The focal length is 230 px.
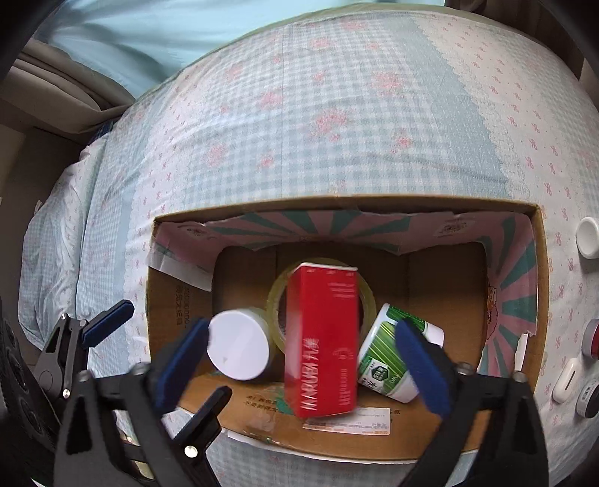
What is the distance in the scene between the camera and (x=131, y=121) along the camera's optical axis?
1.533ft

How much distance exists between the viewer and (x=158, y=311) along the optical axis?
0.607ft

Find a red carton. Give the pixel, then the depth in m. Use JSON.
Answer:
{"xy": [322, 345], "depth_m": 0.142}

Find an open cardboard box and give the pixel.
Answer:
[543, 285]

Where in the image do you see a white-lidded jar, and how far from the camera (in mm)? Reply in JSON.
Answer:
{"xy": [240, 345], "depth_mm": 198}

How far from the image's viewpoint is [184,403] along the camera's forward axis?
0.16 meters

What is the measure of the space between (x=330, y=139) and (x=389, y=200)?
0.517ft

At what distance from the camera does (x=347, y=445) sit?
11.4 centimetres

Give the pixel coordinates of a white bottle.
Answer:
(589, 238)

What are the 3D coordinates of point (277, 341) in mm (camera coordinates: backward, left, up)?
(-195, 19, -76)

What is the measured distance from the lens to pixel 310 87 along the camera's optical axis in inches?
10.18

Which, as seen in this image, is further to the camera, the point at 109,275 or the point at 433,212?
the point at 109,275

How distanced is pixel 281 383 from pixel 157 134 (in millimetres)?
524

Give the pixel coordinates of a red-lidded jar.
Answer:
(592, 339)

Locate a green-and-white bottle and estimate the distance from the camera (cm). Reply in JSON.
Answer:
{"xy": [393, 360], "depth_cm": 13.4}

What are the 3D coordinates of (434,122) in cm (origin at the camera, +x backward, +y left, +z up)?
(-19.7, -15.5, 15.4)

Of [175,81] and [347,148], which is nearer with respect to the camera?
[347,148]

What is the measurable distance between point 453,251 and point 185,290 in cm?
26.7

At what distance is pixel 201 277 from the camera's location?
233 millimetres

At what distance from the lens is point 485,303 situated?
162 mm

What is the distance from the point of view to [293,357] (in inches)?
5.91

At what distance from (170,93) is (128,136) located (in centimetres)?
18.3

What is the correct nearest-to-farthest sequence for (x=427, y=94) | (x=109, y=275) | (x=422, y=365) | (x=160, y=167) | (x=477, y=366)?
1. (x=422, y=365)
2. (x=477, y=366)
3. (x=427, y=94)
4. (x=160, y=167)
5. (x=109, y=275)
